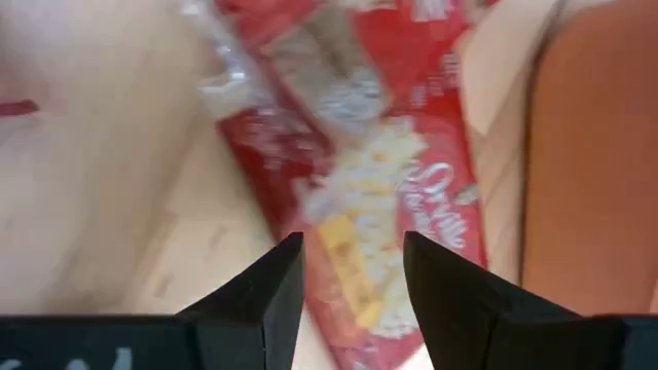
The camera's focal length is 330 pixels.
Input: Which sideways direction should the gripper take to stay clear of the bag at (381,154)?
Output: Left.
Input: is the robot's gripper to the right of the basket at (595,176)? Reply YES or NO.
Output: NO.
